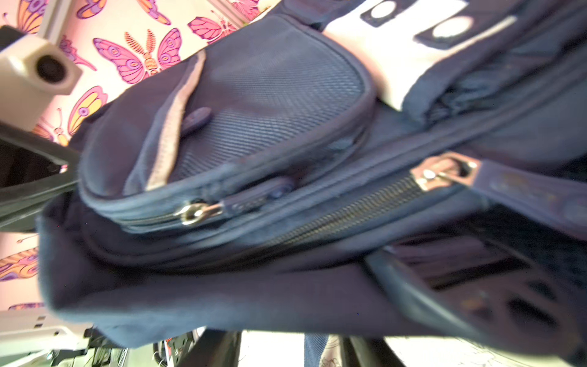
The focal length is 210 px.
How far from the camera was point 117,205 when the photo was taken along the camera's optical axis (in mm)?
78

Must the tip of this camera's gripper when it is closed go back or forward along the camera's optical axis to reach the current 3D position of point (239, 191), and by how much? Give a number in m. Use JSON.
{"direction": "back", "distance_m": 0.018}

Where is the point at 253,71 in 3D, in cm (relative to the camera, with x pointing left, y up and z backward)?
(2.4, 6.9, -14.1)

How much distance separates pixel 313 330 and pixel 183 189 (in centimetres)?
6.5

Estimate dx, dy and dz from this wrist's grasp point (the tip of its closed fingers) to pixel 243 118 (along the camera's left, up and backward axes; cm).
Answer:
(2.3, 7.9, -0.6)

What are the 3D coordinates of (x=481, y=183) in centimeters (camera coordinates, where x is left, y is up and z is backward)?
(-6.2, -0.1, -6.6)

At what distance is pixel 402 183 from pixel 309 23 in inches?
6.13

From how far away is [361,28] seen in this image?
127 millimetres

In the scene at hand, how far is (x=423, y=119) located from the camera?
0.08m

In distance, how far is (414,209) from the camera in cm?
7.5

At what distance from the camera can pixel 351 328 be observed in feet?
0.22

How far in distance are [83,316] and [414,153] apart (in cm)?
13.3

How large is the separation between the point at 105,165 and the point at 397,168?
0.423ft

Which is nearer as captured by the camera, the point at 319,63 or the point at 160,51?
the point at 319,63

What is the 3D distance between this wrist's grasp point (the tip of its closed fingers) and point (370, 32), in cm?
14.1

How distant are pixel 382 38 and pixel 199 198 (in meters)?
0.12

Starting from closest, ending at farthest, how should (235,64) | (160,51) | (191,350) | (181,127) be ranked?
(191,350), (181,127), (235,64), (160,51)

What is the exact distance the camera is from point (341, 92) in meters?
0.09

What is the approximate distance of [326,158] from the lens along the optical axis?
79 millimetres

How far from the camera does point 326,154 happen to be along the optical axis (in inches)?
3.08

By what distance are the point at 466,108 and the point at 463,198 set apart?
3.1 cm

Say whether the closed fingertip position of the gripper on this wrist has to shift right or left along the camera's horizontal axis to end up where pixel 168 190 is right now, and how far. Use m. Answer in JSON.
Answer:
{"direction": "left", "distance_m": 0.046}

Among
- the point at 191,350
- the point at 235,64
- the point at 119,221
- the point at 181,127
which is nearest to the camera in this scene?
the point at 191,350

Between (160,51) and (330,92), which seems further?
(160,51)

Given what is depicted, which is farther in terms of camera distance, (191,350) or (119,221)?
(119,221)

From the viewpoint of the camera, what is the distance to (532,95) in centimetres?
7.0

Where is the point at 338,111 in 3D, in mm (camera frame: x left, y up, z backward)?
(-20, 25, -81)
